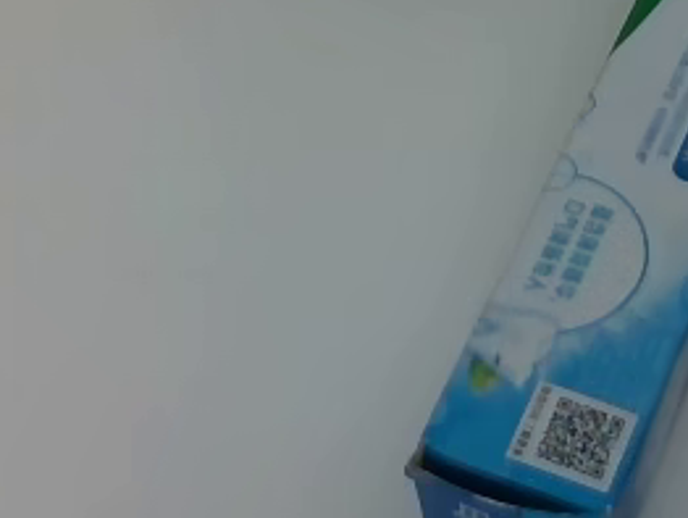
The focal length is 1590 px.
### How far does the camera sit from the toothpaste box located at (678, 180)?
343 mm

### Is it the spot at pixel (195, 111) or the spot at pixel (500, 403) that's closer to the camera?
the spot at pixel (500, 403)

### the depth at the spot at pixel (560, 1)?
451 mm

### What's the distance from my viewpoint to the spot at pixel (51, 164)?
439 mm

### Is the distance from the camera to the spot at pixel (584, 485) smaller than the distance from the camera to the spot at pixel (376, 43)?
yep

